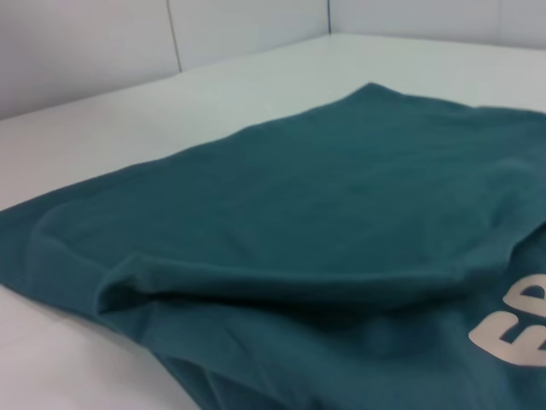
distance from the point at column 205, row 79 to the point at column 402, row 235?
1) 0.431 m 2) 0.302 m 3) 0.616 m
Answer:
3
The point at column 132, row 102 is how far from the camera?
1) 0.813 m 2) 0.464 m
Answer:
1
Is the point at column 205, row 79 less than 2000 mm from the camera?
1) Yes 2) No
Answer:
1
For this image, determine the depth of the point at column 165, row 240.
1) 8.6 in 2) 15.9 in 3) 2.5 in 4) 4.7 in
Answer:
2
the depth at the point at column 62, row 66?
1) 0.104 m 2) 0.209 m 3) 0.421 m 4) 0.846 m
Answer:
4
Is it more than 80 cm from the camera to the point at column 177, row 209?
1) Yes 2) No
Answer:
2
